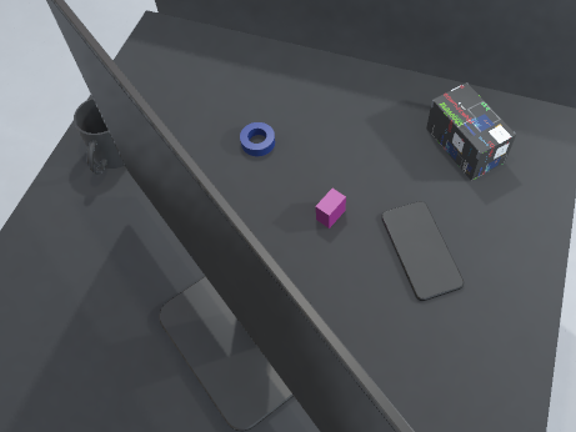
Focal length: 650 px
Of the two, the spot at <492, 136> and the monitor at <245, 290>, the farther is the spot at <492, 136>.
The block at <330, 207> appears at a camera distance of 984 millimetres.
A string stretched from the block at <330, 207> to the phone at <421, 251> would measure 153 millimetres.
Measured point to point, the monitor at <245, 290> and the spot at <357, 368> are 222 millimetres apart.
